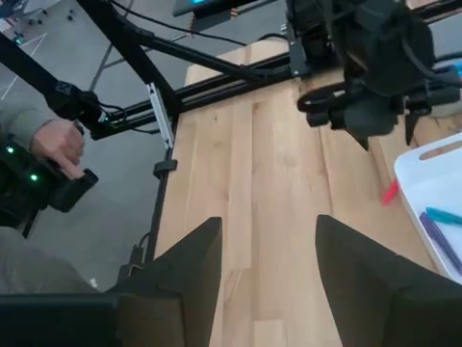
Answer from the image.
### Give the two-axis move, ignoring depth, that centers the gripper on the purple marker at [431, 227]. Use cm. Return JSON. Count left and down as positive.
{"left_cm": -24.6, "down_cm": 15.8}

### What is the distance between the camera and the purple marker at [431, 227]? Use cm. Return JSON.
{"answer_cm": 41.9}

